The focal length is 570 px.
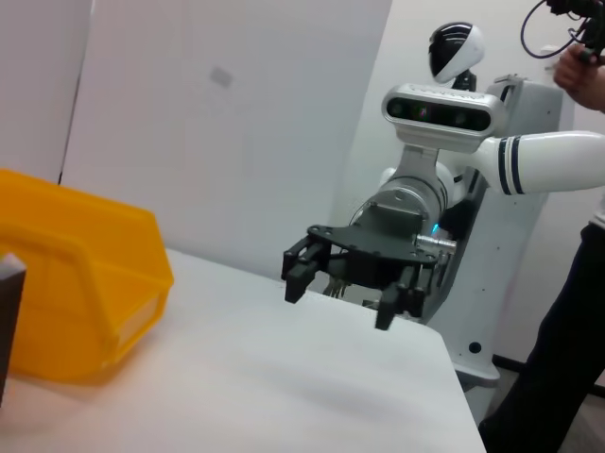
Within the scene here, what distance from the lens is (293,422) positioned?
1.599ft

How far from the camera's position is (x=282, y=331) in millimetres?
668

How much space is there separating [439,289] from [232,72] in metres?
1.483

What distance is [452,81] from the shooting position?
2161 mm

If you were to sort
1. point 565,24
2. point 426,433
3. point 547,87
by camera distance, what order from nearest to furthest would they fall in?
point 426,433 → point 547,87 → point 565,24

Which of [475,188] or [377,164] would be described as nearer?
[475,188]

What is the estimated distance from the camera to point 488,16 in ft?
8.500

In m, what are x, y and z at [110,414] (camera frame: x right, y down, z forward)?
(-0.137, 0.137, 0.429)

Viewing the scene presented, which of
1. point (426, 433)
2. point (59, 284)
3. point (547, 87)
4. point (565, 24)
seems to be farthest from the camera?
point (565, 24)

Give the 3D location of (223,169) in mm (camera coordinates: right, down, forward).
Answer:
(-106, -88, 842)

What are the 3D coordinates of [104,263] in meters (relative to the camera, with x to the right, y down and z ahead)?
(-0.181, 0.033, 0.548)

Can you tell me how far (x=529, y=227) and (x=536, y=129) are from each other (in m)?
0.337

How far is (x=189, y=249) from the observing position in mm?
872

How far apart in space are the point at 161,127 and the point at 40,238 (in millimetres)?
449

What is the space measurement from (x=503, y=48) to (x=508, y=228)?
3.377 feet

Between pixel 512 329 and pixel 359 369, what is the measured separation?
2.567 m

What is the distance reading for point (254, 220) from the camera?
85.5 cm

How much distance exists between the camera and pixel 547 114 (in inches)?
74.77

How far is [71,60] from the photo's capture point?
80.0 centimetres

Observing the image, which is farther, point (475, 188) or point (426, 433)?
point (475, 188)

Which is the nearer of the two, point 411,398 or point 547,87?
point 411,398

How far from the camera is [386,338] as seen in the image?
738 millimetres

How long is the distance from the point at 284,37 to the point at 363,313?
0.400m
